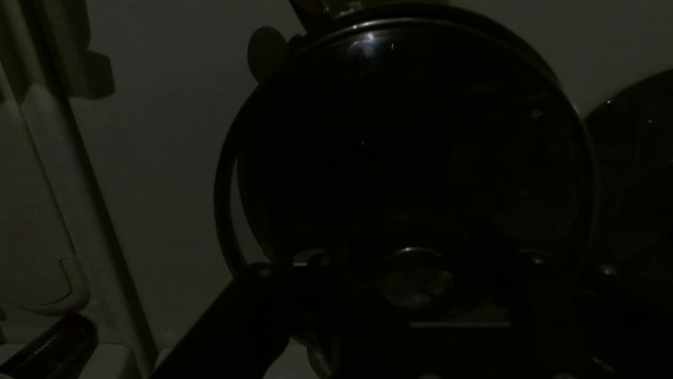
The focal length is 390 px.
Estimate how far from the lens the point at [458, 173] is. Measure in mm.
171

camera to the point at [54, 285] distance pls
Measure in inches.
15.7

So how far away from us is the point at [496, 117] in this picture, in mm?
165

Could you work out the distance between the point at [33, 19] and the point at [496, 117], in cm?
36.0

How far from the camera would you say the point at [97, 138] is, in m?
0.345

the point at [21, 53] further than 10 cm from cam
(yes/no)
Yes.

